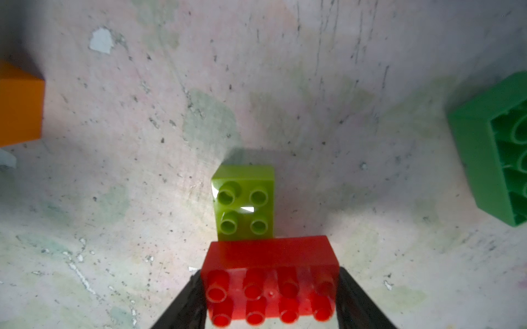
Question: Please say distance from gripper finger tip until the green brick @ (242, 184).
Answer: Approx. 4.7 centimetres.

